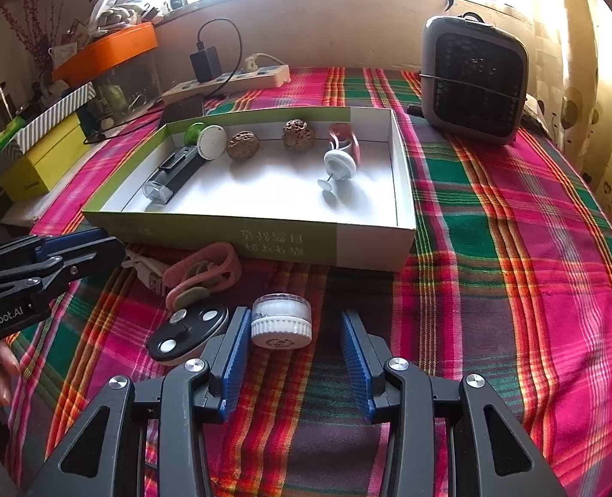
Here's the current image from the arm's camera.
Tell me if the spot at (305, 57) is beyond 1 m from the camera.
No
Which is the closer of the two, the spot at (178, 336) or the spot at (301, 22)?
The spot at (178, 336)
Relative to the spot at (152, 449), how far back does the spot at (478, 308) sit?
0.034 m
What's the camera depth reading for the spot at (279, 387)?
0.110 m
how far away is the spot at (176, 233) from the spot at (478, 308)
0.182 m
how far between the spot at (301, 22) and the spot at (305, 57)
0.086 m
What is the distance between the camera and the spot at (176, 233)?
0.148 m
